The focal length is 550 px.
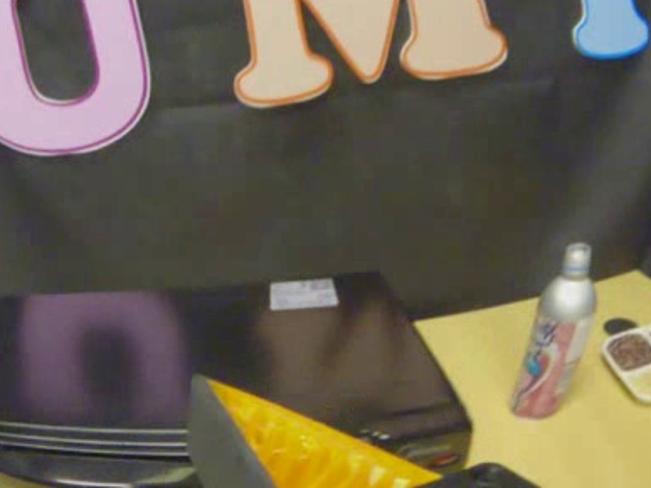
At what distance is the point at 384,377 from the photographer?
0.311 metres

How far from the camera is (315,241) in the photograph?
2.338 ft

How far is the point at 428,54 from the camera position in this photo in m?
0.636

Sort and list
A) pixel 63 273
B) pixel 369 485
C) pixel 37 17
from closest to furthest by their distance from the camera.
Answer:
pixel 369 485, pixel 37 17, pixel 63 273

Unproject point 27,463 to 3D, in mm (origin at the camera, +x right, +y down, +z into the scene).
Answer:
(-134, 135, 231)

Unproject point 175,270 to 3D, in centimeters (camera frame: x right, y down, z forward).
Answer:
(-19.5, 4.0, 70.7)

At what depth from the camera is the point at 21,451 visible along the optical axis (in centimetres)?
23.6

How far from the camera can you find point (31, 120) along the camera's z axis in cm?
61.9

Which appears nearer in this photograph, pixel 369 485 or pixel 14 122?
pixel 369 485

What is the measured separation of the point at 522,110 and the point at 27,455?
2.240 ft

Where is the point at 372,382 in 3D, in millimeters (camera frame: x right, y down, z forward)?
(32, 88, 307)

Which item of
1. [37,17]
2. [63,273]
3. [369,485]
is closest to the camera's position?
[369,485]

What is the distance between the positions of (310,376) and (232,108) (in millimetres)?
432

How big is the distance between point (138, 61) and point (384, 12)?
1.020 feet

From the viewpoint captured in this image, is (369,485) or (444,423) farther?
(444,423)

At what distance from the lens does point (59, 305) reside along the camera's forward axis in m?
0.411

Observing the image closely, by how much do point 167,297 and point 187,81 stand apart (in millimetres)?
333

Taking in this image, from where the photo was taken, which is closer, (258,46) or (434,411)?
(434,411)

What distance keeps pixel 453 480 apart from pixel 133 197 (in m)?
0.642

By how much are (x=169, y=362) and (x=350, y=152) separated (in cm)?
42.1

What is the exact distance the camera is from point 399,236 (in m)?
0.724

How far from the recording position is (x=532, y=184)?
0.724 m

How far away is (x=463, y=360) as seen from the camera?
2.146 ft
